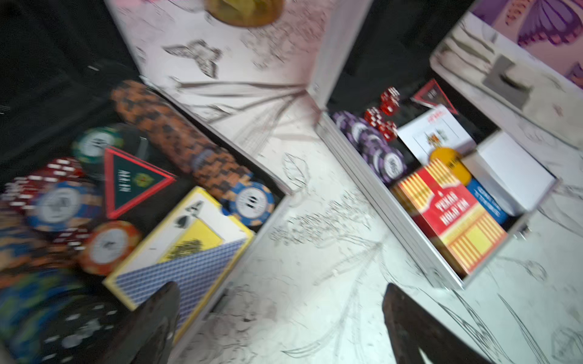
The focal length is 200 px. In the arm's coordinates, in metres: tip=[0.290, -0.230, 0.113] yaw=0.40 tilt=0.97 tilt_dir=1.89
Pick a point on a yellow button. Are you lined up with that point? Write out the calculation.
Yellow button: at (446, 154)
Where the gripper would land, going straight down: (270, 295)
Error right in the image ≈ 0.205 m
Error up in the image ≈ 0.137 m
Image right, in the arm's axes = (cos(yaw), sin(yaw)) = (cos(0.40), sin(0.40)) = (0.921, 0.389)
Image up, in the arm's axes = (-sin(yaw), cos(yaw)) = (-0.389, 0.921)
Move = error right × image right + error up × image up = 0.205 × (0.921, 0.389) + 0.137 × (-0.389, 0.921) = (0.136, 0.206) m
Target = tip + move = (0.290, -0.230) + (0.136, 0.206) = (0.426, -0.024) m
Length of the move = √(0.136² + 0.206²) = 0.247 m
Lined up (within 0.02 m)? 0.247 ≥ 0.02, so no
